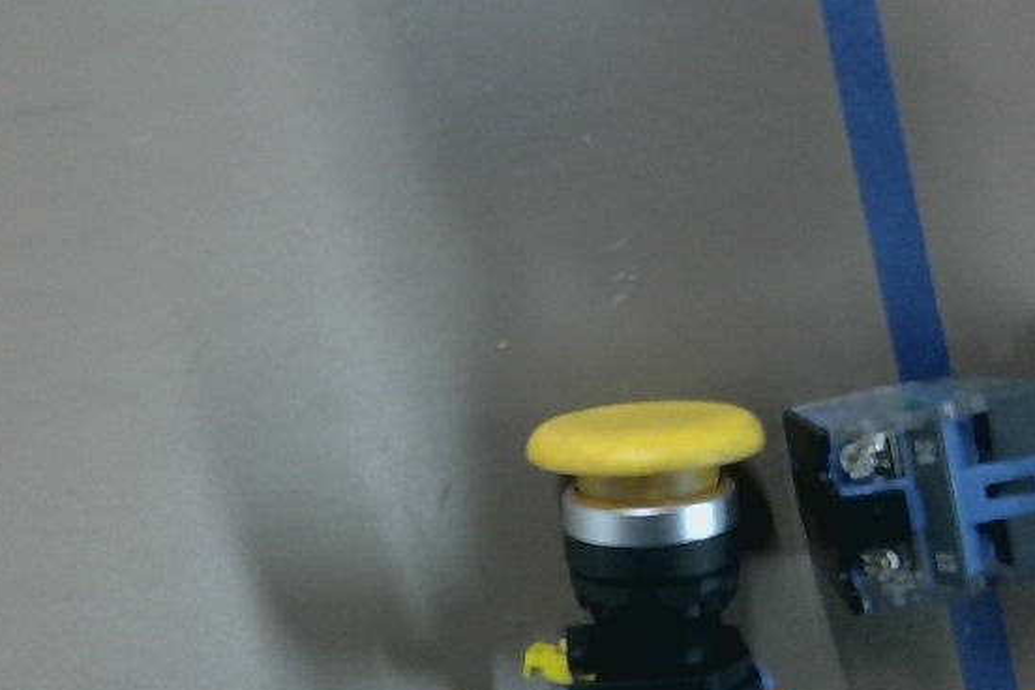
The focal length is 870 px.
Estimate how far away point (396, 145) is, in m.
0.157
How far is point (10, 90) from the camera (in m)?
0.153
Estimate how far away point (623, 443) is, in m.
0.126
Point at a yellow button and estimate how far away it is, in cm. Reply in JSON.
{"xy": [634, 437], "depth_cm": 12.6}
